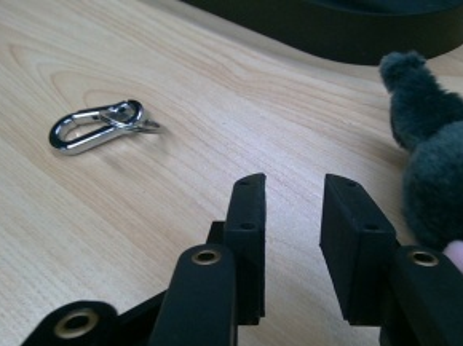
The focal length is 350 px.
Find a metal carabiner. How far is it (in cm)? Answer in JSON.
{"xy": [123, 115], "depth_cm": 16.9}
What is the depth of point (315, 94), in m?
0.180
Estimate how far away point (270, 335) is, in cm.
12.2
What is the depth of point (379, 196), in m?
0.147
